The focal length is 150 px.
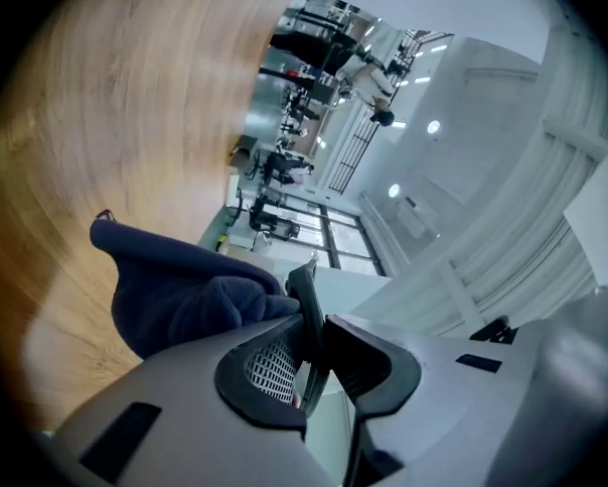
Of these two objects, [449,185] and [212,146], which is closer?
[212,146]

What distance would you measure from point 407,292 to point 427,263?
51.6cm

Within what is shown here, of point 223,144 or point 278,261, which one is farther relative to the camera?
point 278,261

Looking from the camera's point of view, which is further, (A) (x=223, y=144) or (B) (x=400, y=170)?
(B) (x=400, y=170)

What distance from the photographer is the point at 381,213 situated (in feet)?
20.030

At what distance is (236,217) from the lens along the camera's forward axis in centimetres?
260.9

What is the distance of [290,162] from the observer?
2834 millimetres

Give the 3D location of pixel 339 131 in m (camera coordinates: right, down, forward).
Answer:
(1.404, -4.517, 5.232)

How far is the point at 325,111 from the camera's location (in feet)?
15.478

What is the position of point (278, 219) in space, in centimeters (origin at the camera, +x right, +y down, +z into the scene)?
(-42.3, -39.7, 247.8)

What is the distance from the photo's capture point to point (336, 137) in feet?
17.765

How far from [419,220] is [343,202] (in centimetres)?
319.9

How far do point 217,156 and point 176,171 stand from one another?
0.239 meters

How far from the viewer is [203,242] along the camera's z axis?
171.0 cm

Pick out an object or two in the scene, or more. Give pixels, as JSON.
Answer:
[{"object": "dark blue cloth", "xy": [182, 297]}]

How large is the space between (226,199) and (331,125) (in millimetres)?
6413

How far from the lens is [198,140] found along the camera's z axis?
31.8 cm

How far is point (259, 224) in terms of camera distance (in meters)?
2.433
